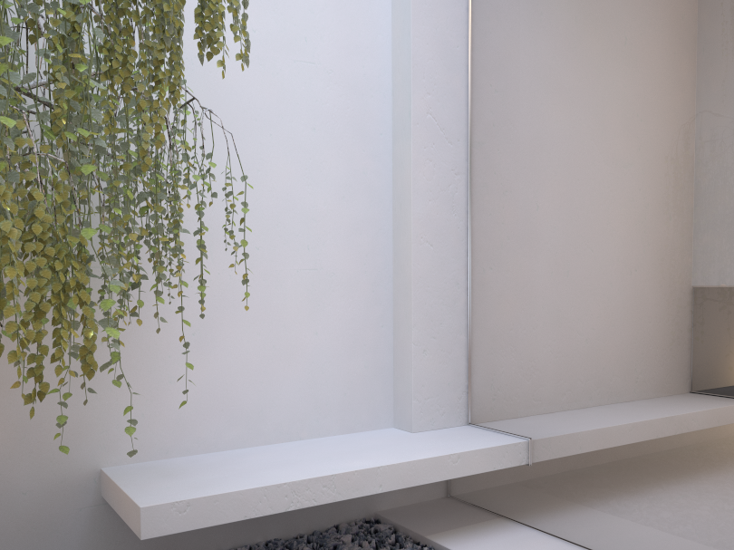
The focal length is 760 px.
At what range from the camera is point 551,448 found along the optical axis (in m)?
3.05

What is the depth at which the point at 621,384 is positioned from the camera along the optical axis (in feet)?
8.77

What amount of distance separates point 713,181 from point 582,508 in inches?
54.4

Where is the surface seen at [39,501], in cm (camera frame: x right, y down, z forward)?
(-110, 82, 314)

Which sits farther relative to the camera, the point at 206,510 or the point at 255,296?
the point at 255,296

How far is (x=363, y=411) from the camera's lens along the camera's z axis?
363cm

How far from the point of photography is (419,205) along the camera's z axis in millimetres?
3553

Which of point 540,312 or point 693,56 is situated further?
point 540,312

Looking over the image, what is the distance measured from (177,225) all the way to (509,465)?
1579 millimetres

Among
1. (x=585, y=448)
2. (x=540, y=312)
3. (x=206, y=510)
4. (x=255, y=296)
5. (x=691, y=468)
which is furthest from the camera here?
(x=255, y=296)

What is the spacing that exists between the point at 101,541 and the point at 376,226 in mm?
1630

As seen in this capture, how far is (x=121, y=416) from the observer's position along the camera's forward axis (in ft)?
10.6

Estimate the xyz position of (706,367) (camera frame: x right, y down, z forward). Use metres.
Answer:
(1.08, 0.29, 2.30)

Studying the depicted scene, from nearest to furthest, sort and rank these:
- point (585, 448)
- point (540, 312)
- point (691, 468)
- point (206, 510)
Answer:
point (691, 468), point (206, 510), point (585, 448), point (540, 312)

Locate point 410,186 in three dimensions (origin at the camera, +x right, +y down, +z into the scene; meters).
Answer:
(0.19, -0.40, 3.55)

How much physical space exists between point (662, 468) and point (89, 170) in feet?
6.19

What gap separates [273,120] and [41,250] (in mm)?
1866

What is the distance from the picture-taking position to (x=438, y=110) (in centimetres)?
360

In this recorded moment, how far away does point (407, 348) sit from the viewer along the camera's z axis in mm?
3572

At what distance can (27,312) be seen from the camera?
167 cm

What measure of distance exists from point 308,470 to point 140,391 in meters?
0.76

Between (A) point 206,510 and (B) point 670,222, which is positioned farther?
(A) point 206,510

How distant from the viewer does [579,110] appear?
9.60 ft
